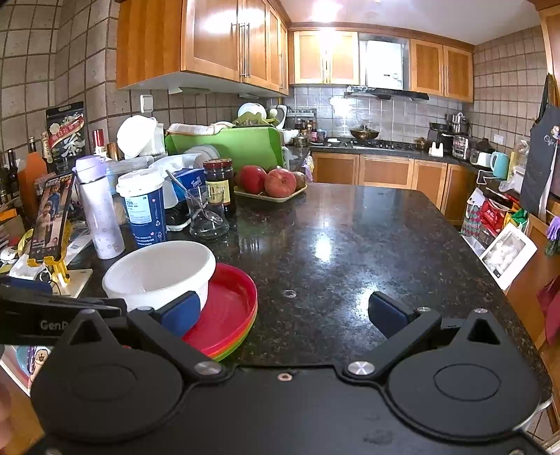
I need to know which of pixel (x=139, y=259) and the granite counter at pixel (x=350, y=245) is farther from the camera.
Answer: granite counter at pixel (x=350, y=245)
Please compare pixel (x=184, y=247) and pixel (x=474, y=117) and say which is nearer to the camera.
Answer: pixel (x=184, y=247)
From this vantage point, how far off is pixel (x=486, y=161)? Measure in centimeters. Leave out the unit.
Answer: 180
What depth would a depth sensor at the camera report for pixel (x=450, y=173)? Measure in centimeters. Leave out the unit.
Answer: 238
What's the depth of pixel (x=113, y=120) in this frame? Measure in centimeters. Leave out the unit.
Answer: 82
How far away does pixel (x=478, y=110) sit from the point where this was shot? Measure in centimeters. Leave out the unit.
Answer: 212
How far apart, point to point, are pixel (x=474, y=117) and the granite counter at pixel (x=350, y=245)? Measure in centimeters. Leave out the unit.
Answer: 303
